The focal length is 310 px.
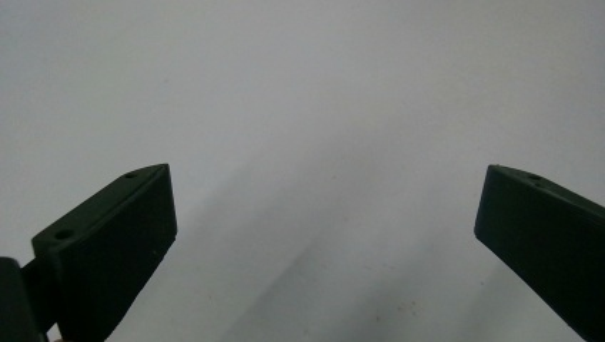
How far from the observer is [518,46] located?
0.620 ft

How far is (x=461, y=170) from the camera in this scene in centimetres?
15.1

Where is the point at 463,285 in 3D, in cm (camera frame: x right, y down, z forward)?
(6.6, 4.7, 12.6)

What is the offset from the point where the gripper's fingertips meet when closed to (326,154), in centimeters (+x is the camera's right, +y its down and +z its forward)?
(0.3, -1.1, 5.3)

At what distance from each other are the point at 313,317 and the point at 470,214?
3.29 inches

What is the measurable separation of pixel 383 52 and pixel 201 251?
0.160 metres

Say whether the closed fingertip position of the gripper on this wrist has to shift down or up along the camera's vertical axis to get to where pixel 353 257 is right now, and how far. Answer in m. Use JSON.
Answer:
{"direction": "down", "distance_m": 0.036}

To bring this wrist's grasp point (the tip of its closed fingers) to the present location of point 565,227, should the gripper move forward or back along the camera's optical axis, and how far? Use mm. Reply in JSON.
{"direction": "back", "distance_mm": 43}

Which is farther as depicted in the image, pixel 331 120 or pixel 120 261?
pixel 331 120

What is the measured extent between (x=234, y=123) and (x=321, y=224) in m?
0.081

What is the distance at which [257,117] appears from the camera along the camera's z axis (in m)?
0.182

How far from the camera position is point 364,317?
124 mm

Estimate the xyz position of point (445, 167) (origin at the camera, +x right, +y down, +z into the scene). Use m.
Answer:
(0.071, -0.002, 0.153)

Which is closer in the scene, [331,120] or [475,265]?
[475,265]

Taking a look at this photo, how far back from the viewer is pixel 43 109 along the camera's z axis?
0.674 feet

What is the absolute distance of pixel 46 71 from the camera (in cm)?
22.5

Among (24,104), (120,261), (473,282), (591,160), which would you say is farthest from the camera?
(24,104)

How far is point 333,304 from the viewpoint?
0.128 meters

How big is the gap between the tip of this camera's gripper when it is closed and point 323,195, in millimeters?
42

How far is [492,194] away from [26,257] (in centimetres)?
20.5

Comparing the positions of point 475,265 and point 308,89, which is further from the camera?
point 308,89

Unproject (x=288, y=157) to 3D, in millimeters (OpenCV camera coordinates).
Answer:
(-7, -7, 166)

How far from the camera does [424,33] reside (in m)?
0.203

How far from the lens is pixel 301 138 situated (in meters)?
0.171

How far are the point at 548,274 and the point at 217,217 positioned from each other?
0.421 feet

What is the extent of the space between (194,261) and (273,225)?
0.040 meters

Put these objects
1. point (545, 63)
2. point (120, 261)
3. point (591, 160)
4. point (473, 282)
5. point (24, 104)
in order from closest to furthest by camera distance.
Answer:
point (120, 261) < point (473, 282) < point (591, 160) < point (545, 63) < point (24, 104)
